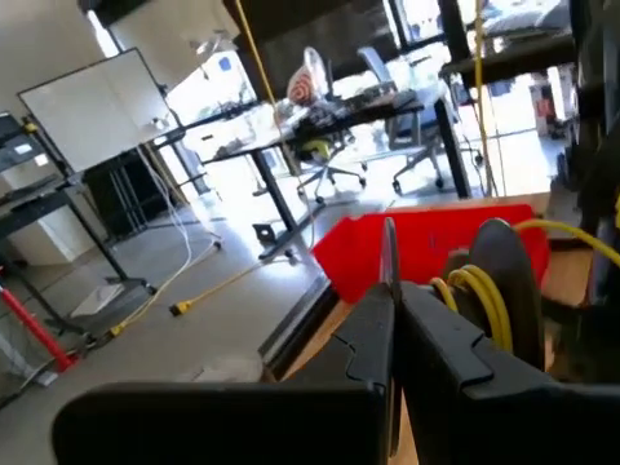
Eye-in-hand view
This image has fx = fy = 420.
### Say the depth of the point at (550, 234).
0.6m

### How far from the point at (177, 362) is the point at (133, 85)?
2.7m

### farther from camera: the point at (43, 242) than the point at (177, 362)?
Yes

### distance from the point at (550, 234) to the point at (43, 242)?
4.6m

